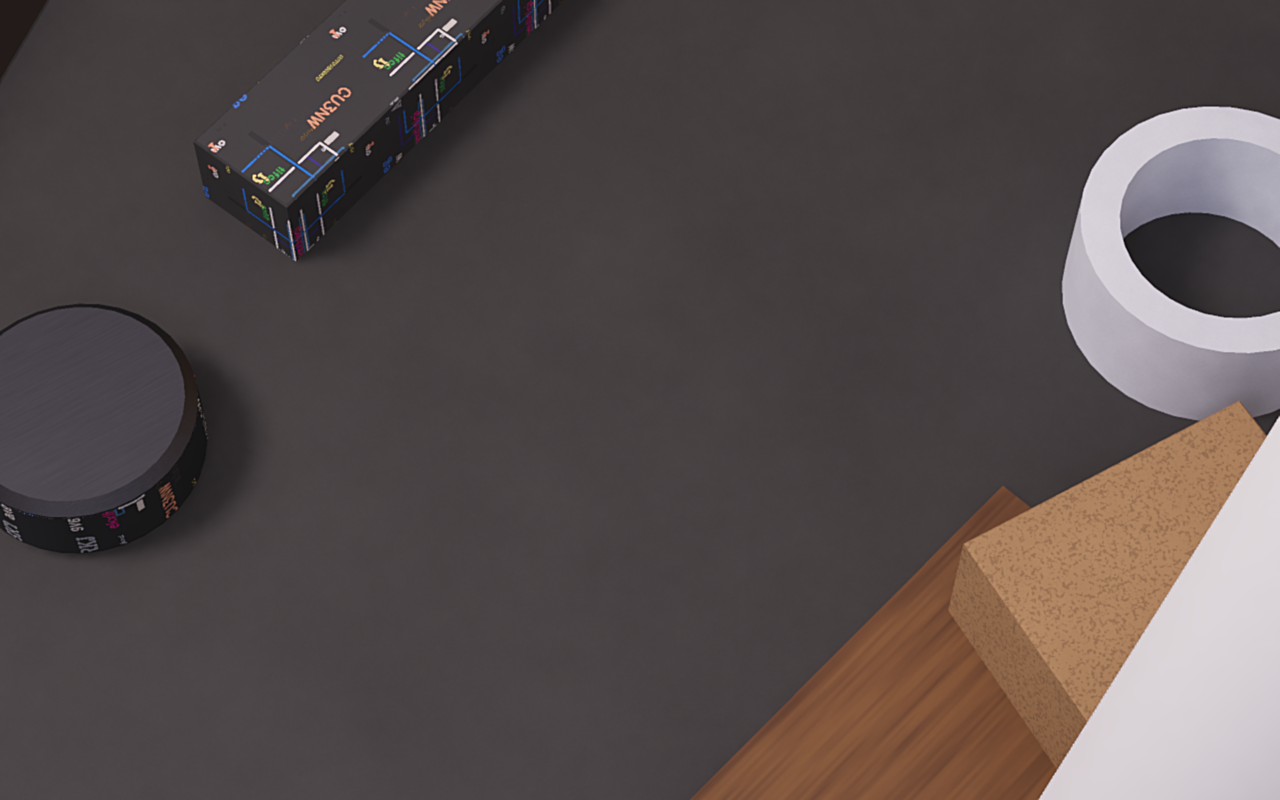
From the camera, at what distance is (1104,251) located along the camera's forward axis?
1.014 meters

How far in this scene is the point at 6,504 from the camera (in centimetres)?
98.0

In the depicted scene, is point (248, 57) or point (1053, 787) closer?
point (1053, 787)

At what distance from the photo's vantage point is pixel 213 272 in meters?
1.064

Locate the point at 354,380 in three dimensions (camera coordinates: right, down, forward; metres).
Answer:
(-0.103, -0.007, 1.042)

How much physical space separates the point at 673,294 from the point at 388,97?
127 millimetres

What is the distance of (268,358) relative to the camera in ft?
3.432

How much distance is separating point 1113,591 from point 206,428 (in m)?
0.323

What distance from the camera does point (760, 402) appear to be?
103.8 cm

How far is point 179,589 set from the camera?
1.000 metres

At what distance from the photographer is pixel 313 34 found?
1.072m

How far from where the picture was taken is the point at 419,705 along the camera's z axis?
38.53 inches

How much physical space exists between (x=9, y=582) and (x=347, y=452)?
12.5 cm

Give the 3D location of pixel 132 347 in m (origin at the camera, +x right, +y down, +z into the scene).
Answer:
(-0.176, -0.018, 1.007)

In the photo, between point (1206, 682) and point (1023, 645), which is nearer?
point (1206, 682)

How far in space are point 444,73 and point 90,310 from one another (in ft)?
0.533

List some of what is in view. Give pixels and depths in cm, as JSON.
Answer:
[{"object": "can", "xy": [94, 428], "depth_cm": 99.1}]
